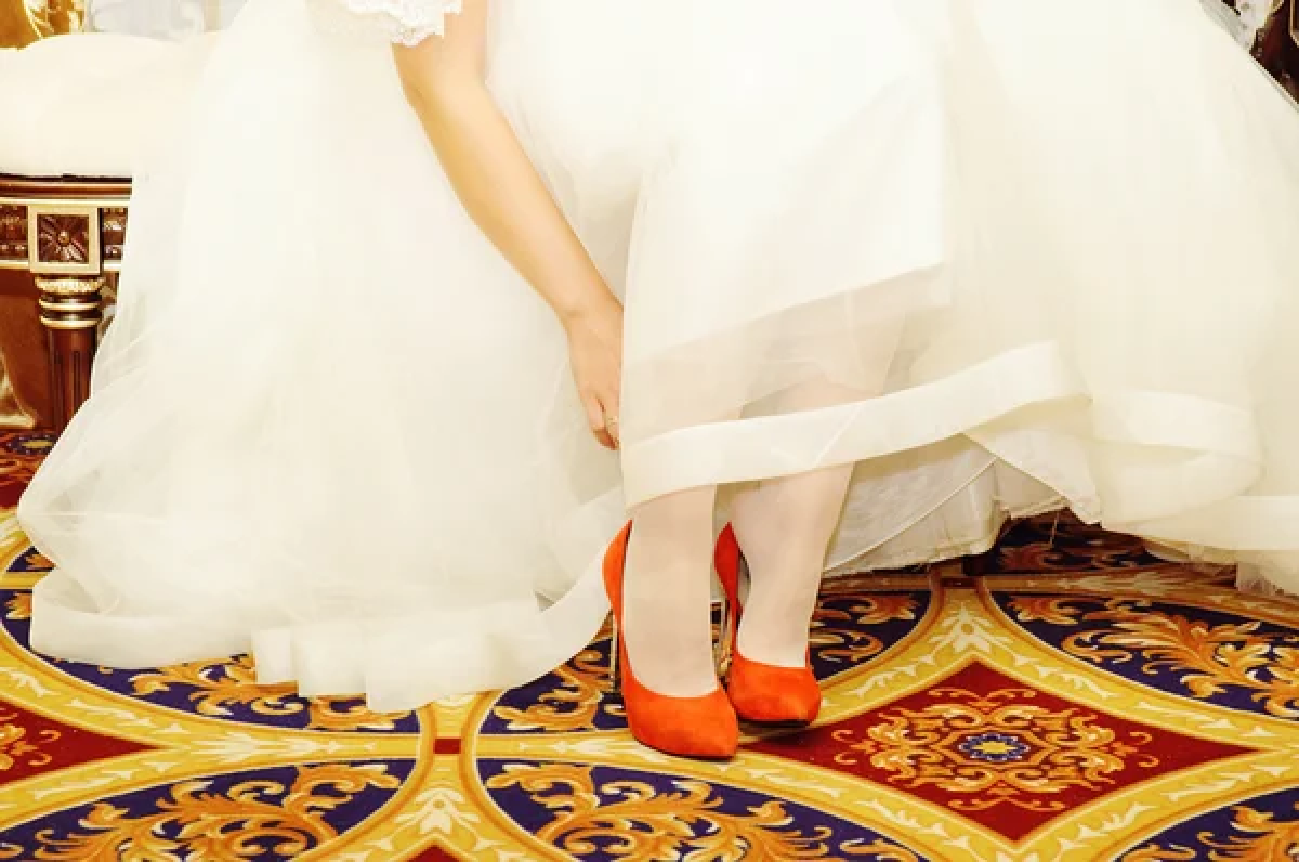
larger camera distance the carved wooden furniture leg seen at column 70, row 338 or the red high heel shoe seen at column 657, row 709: The carved wooden furniture leg
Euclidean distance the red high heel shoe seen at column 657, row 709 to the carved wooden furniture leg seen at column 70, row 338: 1.24 m
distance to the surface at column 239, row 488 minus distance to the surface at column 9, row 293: -0.91 m
